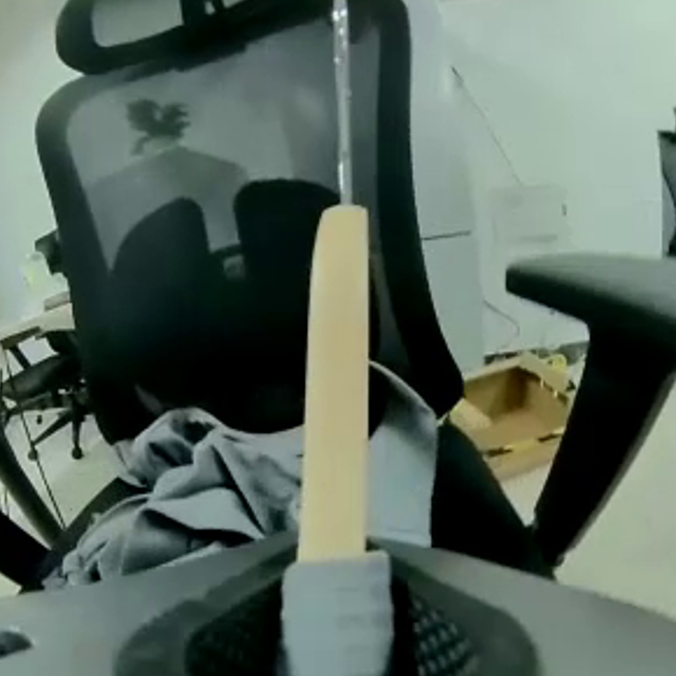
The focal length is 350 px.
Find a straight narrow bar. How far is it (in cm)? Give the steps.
Pixel: (334, 374)
Endpoints: (307, 381), (370, 383)
Size in pixels = √((370 − 307)² + (383 − 381)²) = 63 px
Real size ≈ 1.6 cm
Distance from the camera = focal length × real size / size in pixels = 350 × 1.6 / 63 = 8.9 cm
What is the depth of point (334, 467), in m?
0.081
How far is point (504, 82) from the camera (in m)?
1.034
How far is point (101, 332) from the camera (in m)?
0.389
